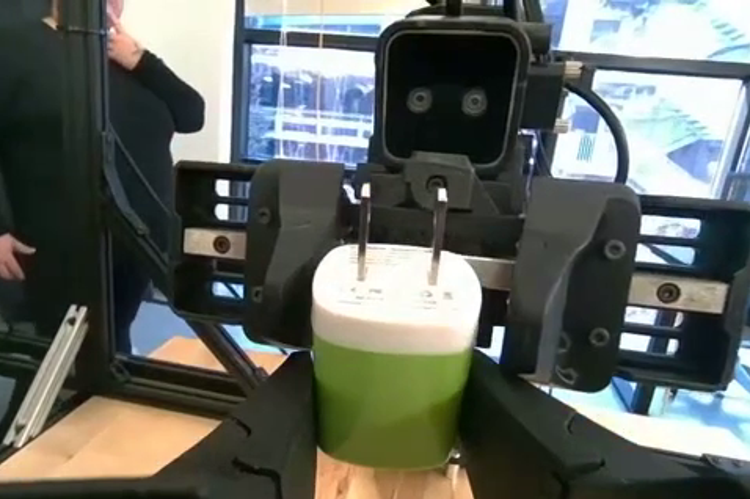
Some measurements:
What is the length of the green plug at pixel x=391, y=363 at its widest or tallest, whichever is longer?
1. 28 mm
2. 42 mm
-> 2
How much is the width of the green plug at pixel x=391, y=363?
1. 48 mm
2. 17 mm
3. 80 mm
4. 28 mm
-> 4
